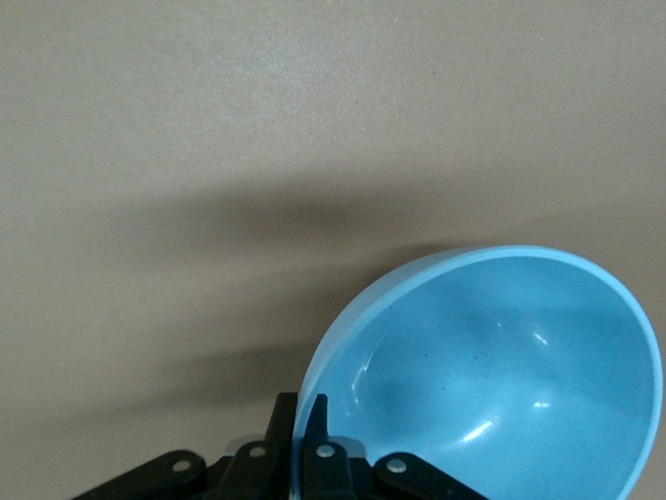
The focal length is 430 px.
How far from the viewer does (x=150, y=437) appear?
203 millimetres

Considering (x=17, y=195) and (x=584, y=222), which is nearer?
(x=17, y=195)

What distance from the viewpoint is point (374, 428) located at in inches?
7.32

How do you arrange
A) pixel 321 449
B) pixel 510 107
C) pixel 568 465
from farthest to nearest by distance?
pixel 510 107
pixel 568 465
pixel 321 449

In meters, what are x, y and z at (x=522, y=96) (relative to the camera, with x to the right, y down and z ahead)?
(0.081, -0.066, 0.184)

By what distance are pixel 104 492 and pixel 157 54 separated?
0.15 meters

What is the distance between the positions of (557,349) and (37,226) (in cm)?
21.8

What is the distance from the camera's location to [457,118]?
184mm

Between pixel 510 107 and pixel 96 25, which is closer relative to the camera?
pixel 96 25

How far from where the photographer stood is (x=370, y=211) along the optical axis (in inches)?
7.41

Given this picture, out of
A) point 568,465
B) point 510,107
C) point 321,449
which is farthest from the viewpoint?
point 510,107

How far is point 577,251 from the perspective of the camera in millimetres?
202

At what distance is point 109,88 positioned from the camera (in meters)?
0.17

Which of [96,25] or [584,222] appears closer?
[96,25]

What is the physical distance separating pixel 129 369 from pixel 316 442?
0.12m

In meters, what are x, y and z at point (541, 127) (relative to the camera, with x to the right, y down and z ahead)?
(0.091, -0.053, 0.188)

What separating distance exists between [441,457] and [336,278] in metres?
0.09

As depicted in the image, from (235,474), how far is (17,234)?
0.14 meters

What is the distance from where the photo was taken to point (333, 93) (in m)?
0.18

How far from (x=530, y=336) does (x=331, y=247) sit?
0.293ft

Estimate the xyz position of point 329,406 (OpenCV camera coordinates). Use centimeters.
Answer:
(-0.1, 6.5, 17.5)

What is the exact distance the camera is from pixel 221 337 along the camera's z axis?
19.5 cm

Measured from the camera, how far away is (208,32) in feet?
0.55
